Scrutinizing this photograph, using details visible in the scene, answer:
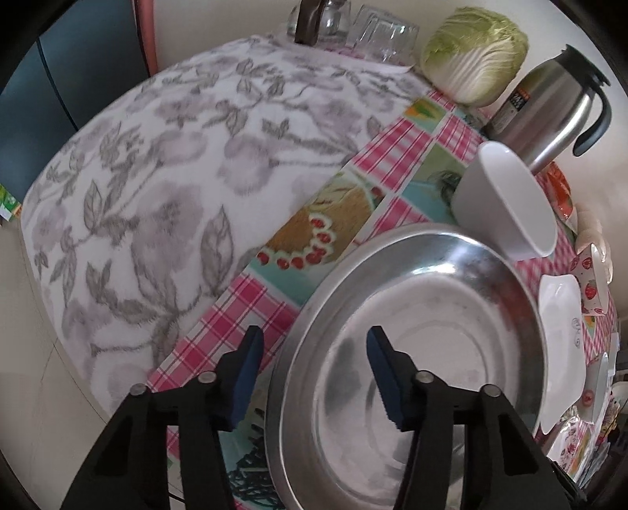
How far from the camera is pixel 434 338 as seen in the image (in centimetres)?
15.0

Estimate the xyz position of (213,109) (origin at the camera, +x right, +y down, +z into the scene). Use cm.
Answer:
(-10.2, -16.4, 19.1)

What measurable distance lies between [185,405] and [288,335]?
0.056 metres

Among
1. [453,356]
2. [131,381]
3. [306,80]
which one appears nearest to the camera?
[131,381]

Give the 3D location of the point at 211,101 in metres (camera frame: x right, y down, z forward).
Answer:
(-0.109, -0.181, 0.195)

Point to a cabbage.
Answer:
(475, 54)

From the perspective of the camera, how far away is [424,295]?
0.516 feet

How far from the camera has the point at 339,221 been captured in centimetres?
16.8

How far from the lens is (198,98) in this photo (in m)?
0.195

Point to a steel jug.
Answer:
(550,105)

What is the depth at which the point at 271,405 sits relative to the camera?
93mm

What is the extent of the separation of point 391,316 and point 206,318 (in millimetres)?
116

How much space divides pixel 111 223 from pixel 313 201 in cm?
16.4

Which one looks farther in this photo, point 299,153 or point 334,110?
point 334,110

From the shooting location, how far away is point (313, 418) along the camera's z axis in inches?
4.65

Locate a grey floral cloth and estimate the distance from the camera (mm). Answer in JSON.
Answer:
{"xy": [156, 188], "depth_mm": 155}

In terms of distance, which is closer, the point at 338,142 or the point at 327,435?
the point at 327,435

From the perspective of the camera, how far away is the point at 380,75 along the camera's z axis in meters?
0.269

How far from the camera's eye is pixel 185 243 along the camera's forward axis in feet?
0.478

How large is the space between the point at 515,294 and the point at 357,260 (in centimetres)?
15.0
